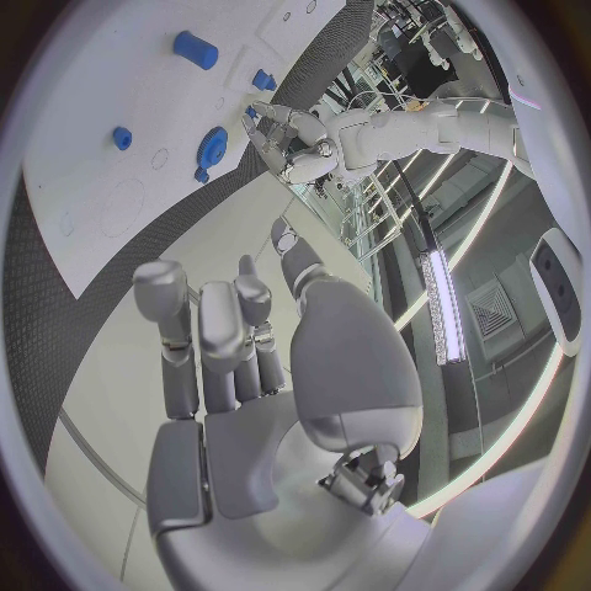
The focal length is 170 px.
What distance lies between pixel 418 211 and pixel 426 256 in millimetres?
169

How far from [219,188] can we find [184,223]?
0.127 meters

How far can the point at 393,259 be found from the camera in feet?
7.567

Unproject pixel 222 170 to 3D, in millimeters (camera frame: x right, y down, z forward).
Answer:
(-151, -225, 319)

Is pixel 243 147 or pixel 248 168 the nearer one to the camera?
pixel 243 147

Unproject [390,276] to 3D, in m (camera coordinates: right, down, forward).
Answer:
(1.556, -0.221, 2.255)

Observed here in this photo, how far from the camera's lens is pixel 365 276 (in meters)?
1.297

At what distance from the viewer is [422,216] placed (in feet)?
1.741

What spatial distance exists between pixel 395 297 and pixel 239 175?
7.655 ft

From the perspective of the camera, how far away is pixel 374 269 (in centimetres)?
224.0

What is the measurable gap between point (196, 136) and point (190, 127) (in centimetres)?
2.4

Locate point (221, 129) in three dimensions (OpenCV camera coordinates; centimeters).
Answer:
(-10.6, -20.5, 19.8)

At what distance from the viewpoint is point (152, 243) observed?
241mm

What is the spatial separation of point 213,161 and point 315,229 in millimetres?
978

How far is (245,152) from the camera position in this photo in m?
0.358

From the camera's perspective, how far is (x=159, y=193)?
0.183 metres

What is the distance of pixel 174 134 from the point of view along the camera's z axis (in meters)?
0.134

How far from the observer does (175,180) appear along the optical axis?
0.649ft

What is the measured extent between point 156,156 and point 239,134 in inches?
7.54
